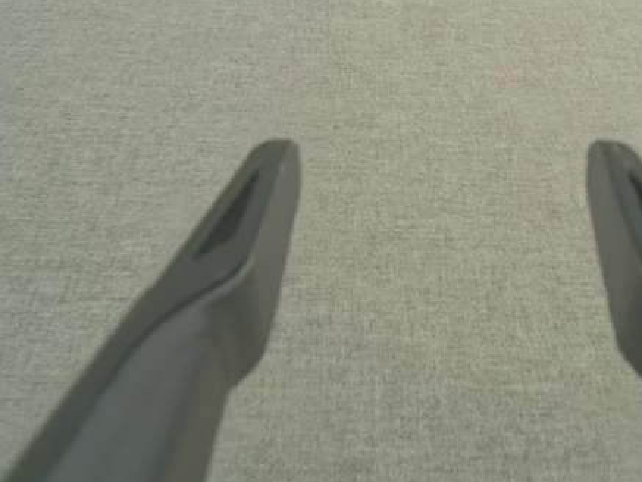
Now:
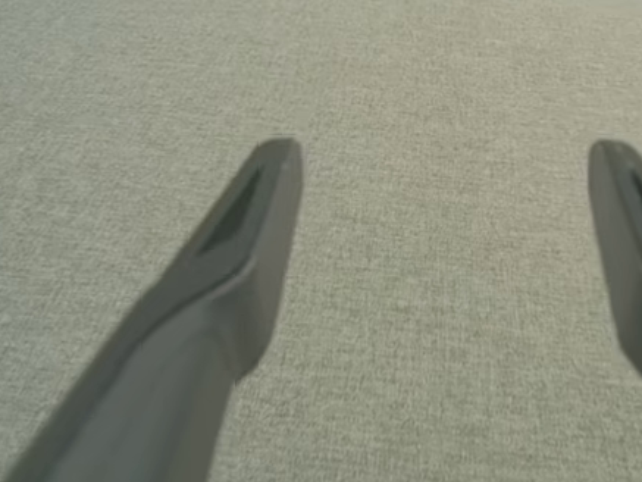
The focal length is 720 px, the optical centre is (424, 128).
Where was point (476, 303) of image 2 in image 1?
[359, 310]
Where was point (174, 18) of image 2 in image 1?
out of view
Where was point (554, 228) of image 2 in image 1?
[447, 212]
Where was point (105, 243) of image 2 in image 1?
out of view
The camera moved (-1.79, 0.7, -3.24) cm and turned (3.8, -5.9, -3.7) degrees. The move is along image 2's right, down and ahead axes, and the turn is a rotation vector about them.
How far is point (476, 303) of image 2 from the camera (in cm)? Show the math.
Same point in image 1: (359, 310)
Lens distortion: small
Without the rotation = (359, 310) rotated by (-3.8, 5.9, 3.7) degrees = (419, 358)
Parallax in x = 419 − 476 = -57 px
Pixels from centre = 419 − 424 = -5 px
Depth = (focal length × move right − pixels from centre × move ahead) / parallax = (720 × (-1.79) − (-5) × (-3.24)) / (-57) = (-1288.8 − 16.2) / (-57) = -1305 / (-57) = 22.9 cm
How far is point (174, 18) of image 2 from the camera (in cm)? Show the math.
Same point in image 1: out of view, so can't triangulate
Estimated depth ≈ 34.9 cm
